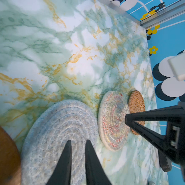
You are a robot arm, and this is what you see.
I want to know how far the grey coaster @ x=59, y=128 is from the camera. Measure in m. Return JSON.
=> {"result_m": 0.115}
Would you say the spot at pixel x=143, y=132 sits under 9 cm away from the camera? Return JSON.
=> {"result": false}
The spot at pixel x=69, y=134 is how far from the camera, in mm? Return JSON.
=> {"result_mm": 125}
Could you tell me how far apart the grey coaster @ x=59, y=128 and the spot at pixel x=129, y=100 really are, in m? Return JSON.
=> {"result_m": 0.200}
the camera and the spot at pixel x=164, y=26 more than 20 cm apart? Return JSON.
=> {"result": true}
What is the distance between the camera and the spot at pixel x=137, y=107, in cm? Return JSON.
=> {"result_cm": 30.4}
